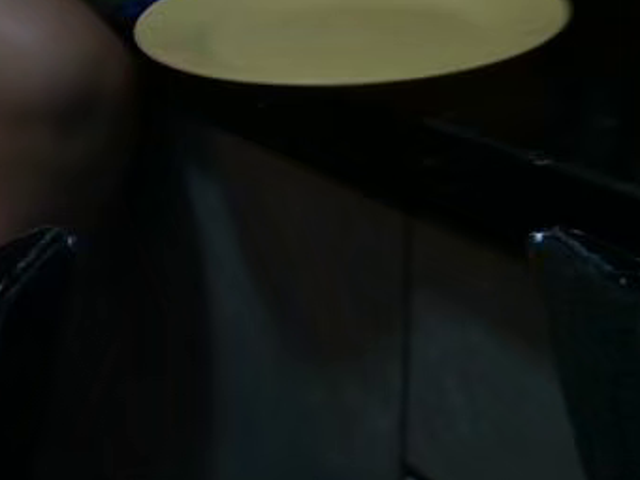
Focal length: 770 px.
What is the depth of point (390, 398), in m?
0.42
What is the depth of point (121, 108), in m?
0.46
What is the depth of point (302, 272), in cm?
44.8
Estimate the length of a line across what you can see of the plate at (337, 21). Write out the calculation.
Real span ≈ 21.2 cm
Edge pixels: (140, 21), (565, 21)
Apparent span = 565 − 140 = 425 px
